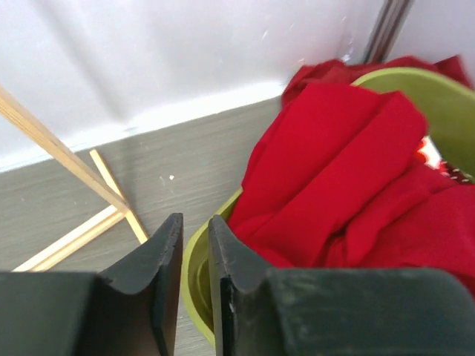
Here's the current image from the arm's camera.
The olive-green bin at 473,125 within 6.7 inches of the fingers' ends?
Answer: no
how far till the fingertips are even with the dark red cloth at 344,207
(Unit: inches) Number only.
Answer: 3.5
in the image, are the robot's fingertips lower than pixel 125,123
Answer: yes
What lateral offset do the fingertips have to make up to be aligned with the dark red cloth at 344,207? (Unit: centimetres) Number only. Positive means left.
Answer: -13.7
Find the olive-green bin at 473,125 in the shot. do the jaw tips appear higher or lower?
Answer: lower
